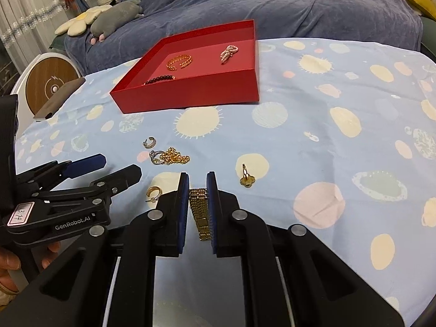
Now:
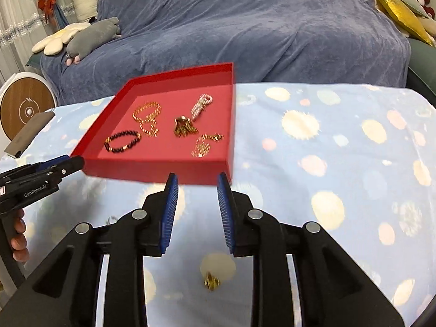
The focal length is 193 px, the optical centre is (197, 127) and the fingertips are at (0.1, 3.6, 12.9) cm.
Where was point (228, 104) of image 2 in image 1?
[252, 50]
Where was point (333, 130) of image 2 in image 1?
[345, 69]
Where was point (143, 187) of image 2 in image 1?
[179, 112]
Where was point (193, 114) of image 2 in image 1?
[222, 58]
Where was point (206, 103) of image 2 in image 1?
[232, 51]
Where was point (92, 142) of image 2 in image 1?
[130, 85]
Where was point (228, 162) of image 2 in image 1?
[256, 84]
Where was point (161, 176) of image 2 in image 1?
[195, 101]
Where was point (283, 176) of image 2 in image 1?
[303, 94]
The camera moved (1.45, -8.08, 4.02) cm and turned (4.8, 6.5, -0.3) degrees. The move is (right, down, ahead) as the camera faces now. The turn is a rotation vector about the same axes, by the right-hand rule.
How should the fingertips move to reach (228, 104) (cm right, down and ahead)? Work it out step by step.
Match in image 1: (252, 50)
Lens distortion: too large to triangulate
Depth by eye ≈ 33.9 cm
Right of the camera ≈ 5.7 cm
Down from the camera ≈ -4.1 cm
Offset = (right, down, depth) - fingertips = (5.7, -4.1, 33.9) - (0.1, 3.6, 12.9) = (5.6, -7.7, 21.0) cm
Between the fingers? no
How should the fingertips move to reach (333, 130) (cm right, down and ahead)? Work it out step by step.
Match in image 1: (345, 69)
Lens distortion: too large to triangulate
Depth by eye ≈ 24.0 cm
Right of the camera ≈ 20.9 cm
Down from the camera ≈ 0.4 cm
Offset = (right, down, depth) - fingertips = (20.9, 0.4, 24.0) - (0.1, 3.6, 12.9) = (20.8, -3.2, 11.1) cm
Between the fingers? no
